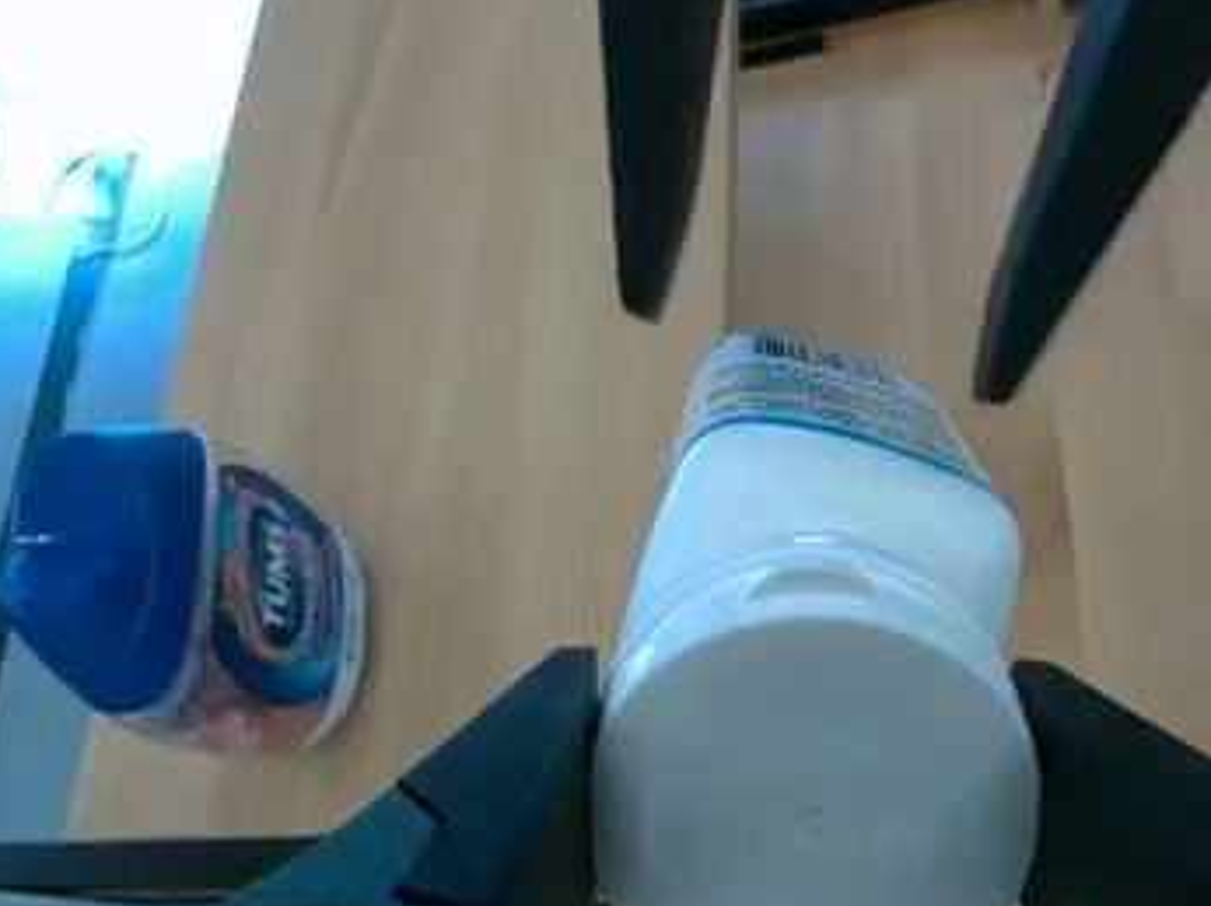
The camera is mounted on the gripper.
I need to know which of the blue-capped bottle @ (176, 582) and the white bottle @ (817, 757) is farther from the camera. That's the blue-capped bottle.
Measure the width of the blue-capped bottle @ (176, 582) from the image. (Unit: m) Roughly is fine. That'd be about 0.09 m.
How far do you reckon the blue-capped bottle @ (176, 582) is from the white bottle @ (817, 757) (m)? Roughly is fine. Just about 0.20 m.
